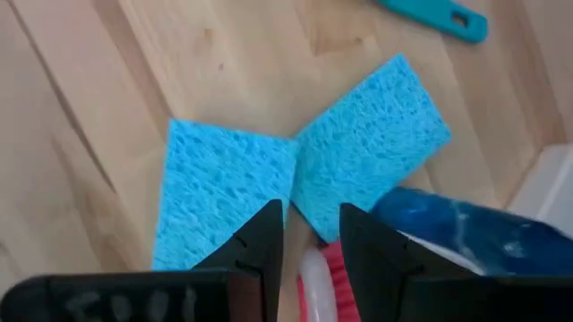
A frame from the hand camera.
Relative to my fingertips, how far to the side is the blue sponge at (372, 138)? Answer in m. right by 0.038
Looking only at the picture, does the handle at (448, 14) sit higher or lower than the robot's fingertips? Higher.
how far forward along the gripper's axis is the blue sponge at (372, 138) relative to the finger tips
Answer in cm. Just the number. 6.6
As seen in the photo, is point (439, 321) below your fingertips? Yes.
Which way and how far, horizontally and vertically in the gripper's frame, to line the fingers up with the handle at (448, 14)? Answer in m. right by 0.091, up by 0.082
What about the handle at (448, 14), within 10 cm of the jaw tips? No.
